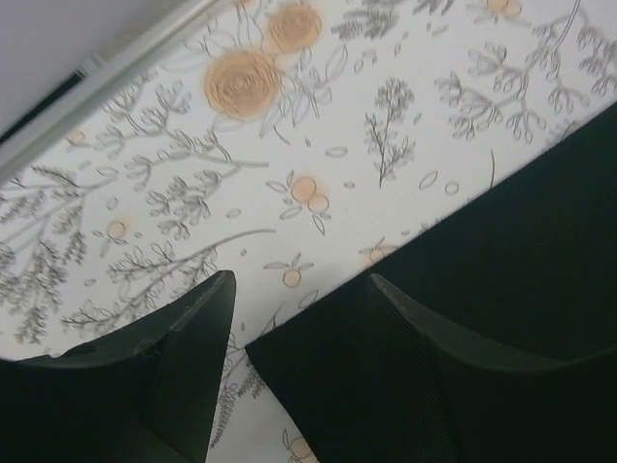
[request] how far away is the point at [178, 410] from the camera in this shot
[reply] That's 86mm.
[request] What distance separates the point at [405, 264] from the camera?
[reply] It's roughly 173mm from the lens.
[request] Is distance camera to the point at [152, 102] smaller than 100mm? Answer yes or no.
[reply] no
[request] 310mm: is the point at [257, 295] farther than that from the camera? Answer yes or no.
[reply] no
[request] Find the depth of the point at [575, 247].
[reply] 170mm.
